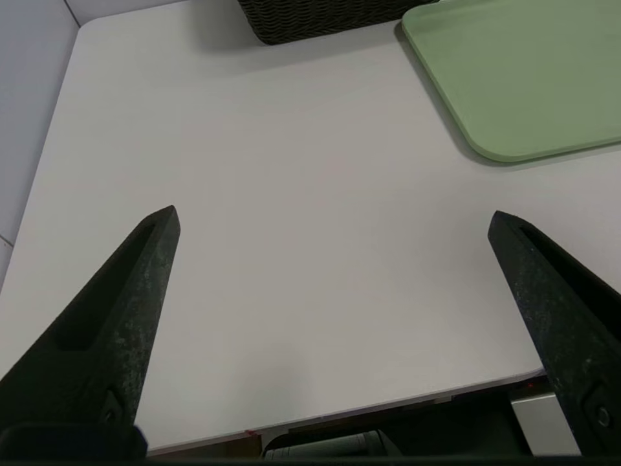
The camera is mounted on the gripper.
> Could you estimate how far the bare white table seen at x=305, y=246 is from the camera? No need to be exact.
Somewhere near 13 inches.
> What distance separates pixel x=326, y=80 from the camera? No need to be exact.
It's roughly 18 inches from the lens.
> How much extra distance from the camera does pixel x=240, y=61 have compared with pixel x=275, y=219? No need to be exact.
Looks like 6 inches.
